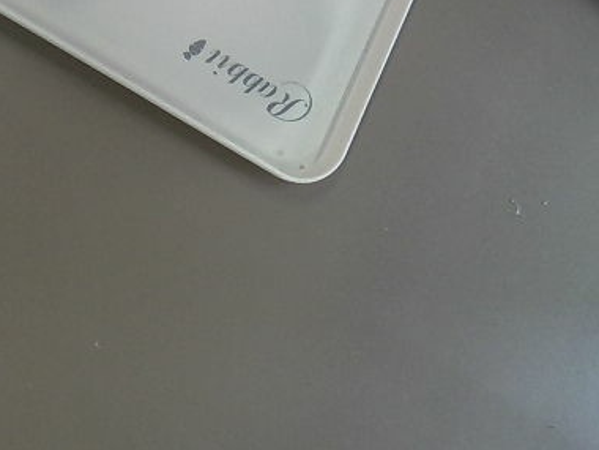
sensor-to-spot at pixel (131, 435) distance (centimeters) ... 41.0
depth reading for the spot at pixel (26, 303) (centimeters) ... 38.7
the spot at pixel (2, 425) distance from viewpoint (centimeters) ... 37.8
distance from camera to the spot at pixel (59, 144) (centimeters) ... 39.8
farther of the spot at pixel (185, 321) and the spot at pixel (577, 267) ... spot at pixel (577, 267)
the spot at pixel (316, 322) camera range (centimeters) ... 46.6
